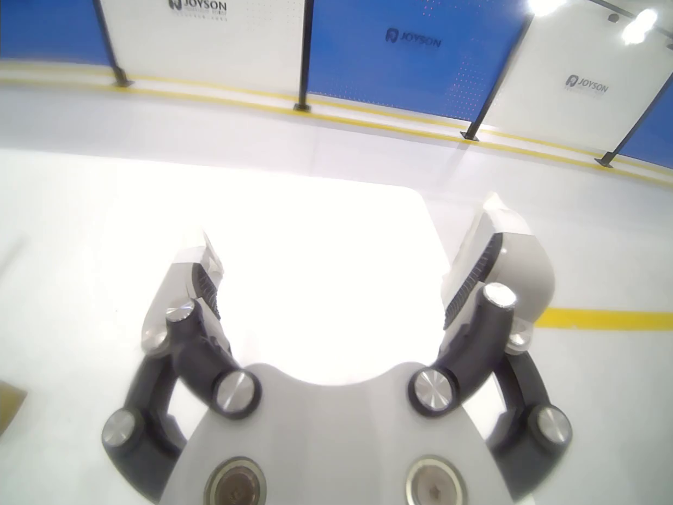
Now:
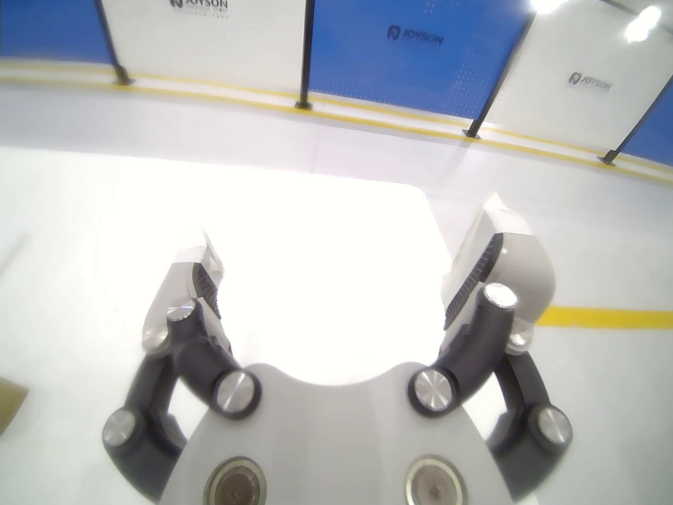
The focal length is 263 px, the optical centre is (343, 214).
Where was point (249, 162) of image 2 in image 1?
[247, 164]
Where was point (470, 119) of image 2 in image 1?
[468, 121]
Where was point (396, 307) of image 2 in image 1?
[395, 308]
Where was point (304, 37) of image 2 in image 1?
[303, 39]
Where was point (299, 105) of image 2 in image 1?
[297, 107]
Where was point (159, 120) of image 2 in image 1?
[158, 121]
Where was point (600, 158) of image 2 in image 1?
[598, 160]
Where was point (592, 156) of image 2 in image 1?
[589, 157]
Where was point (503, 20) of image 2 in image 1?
[500, 23]
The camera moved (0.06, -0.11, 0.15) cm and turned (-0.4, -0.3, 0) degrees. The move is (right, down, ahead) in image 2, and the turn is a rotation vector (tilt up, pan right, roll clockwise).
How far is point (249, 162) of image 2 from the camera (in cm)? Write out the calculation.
Match in image 1: (247, 164)
Lens distortion: small
Corrected for the turn = (247, 164) rotated by (0.4, 0.3, 0) degrees = (248, 162)
Shift in x = 248 - 249 = -1 px, too small to triangulate
Depth ≈ 151.3 cm
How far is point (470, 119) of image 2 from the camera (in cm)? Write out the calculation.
Match in image 1: (468, 121)
Lens distortion: small
Corrected for the turn = (468, 121) rotated by (0.4, 0.3, 0) degrees = (470, 119)
Shift in x = 470 - 470 = 0 px, too small to triangulate
Depth ≈ 214.3 cm
